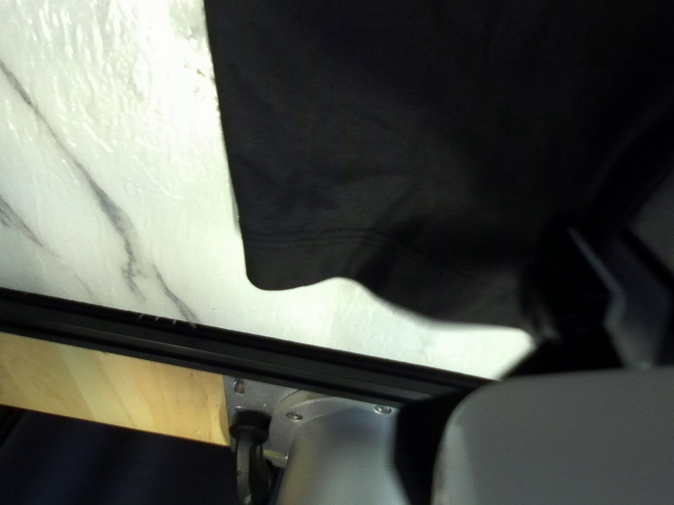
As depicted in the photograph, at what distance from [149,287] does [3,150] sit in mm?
81

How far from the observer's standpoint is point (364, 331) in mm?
247

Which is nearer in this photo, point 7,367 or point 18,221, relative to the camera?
point 18,221

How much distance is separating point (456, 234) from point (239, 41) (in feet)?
0.31

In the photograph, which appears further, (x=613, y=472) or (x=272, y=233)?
(x=272, y=233)

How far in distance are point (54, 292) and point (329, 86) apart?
0.19m

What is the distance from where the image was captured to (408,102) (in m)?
0.15

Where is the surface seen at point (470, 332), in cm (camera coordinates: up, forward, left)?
(-3.7, 23.4, -6.2)

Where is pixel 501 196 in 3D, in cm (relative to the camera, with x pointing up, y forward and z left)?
(1.9, 16.8, -5.5)

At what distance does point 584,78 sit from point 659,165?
37 millimetres

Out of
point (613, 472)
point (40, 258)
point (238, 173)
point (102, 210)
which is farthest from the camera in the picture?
point (40, 258)

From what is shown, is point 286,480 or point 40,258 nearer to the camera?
point 40,258

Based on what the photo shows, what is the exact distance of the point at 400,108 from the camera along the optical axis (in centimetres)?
15.4

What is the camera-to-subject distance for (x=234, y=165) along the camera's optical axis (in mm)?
182

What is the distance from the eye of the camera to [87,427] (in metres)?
0.62

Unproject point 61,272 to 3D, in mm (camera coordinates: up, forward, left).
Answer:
(-10, 255, 131)

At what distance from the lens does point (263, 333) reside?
263mm

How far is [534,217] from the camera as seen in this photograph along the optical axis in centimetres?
17.0

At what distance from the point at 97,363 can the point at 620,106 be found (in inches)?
12.43

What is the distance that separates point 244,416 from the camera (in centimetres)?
32.3

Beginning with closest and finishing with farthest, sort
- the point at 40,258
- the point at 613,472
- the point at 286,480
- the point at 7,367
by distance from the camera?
the point at 613,472 → the point at 40,258 → the point at 286,480 → the point at 7,367

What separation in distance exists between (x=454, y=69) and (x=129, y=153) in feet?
0.40

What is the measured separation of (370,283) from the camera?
21.1 cm
